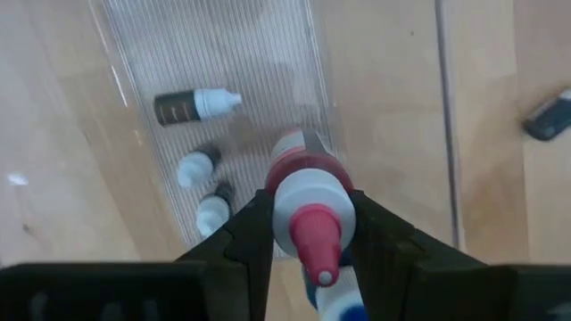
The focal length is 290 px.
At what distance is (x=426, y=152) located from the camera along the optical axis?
0.624ft

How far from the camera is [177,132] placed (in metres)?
0.186

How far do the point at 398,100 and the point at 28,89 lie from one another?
0.230m

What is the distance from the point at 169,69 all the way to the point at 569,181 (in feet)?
0.907

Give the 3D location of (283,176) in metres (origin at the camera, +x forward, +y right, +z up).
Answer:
(0.107, -0.001, -0.006)

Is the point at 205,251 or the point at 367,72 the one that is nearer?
the point at 205,251

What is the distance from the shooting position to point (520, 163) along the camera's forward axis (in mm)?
194

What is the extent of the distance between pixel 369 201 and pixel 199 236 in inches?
5.80

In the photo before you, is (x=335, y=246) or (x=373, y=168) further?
(x=373, y=168)

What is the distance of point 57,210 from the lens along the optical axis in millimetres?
196

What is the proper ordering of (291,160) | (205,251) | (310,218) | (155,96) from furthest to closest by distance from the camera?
(155,96) → (291,160) → (310,218) → (205,251)

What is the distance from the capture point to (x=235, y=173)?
0.194 meters

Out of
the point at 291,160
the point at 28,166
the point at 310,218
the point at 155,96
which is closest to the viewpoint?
the point at 310,218

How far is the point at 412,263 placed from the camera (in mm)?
59

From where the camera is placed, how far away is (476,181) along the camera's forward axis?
19.6 cm

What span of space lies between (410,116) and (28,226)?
26.8 cm

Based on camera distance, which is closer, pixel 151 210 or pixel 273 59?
pixel 273 59

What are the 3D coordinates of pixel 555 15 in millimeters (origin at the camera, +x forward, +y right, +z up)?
(175, 165, 88)

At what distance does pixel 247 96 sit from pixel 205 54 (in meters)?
0.035

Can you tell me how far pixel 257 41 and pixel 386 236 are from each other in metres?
0.144

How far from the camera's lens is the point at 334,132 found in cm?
18.9

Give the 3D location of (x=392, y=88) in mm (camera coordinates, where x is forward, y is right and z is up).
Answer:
(182, 68, 45)

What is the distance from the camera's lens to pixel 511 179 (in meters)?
0.196
